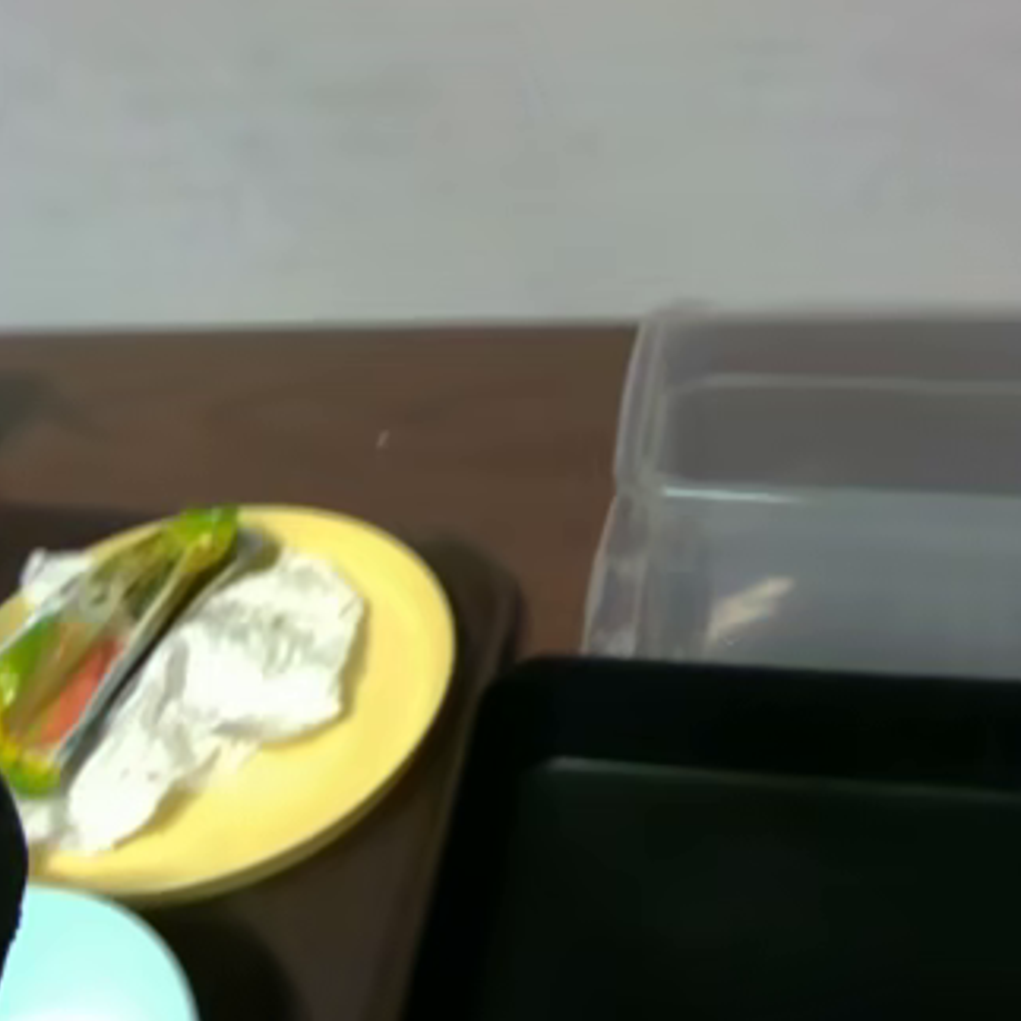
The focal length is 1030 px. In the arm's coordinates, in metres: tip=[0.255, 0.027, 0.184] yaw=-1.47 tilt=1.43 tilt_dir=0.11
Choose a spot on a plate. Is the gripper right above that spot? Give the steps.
Plate: at (232, 832)
Going straight down, the gripper lands: below the image
Gap right in the image ≈ -0.104 m
Gap up in the image ≈ 0.148 m
Image right, in the arm's axes = (cos(yaw), sin(yaw)) = (cos(-1.47), sin(-1.47)) = (0.101, -0.995)
Image up, in the arm's axes = (-sin(yaw), cos(yaw)) = (0.995, 0.101)
Move = gap right × image right + gap up × image up = -0.104 × (0.101, -0.995) + 0.148 × (0.995, 0.101) = (0.137, 0.118) m
New position = tip + move = (0.255, 0.027) + (0.137, 0.118) = (0.392, 0.145) m
Length of the move = √(0.137² + 0.118²) = 0.181 m
Lined up (within 0.02 m)? 0.181 ≥ 0.02, so no
